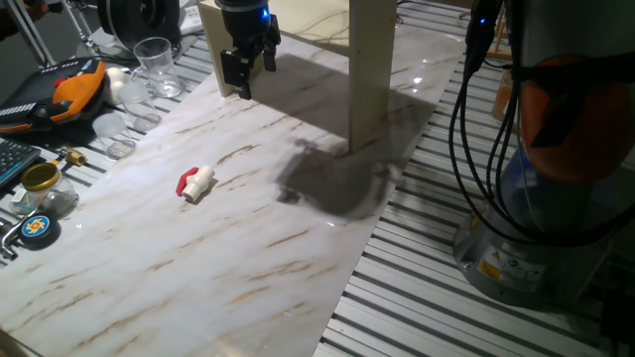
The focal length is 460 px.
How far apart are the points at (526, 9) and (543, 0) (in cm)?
2.2
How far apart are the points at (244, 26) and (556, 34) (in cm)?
44.5
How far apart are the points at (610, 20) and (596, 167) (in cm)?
15.0
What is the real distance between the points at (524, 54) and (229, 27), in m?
0.443
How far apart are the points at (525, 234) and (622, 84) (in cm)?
27.5
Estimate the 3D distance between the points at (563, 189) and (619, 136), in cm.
8.1
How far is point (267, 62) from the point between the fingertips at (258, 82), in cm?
4.5
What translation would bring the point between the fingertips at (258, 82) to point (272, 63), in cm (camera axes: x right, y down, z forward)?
2.5, -3.7, 1.0
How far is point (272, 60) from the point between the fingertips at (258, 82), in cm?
4.9
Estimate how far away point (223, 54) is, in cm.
73.2
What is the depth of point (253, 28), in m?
0.720
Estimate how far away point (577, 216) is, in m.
0.651
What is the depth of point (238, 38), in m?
0.732
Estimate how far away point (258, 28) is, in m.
0.724
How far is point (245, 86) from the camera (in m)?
0.790
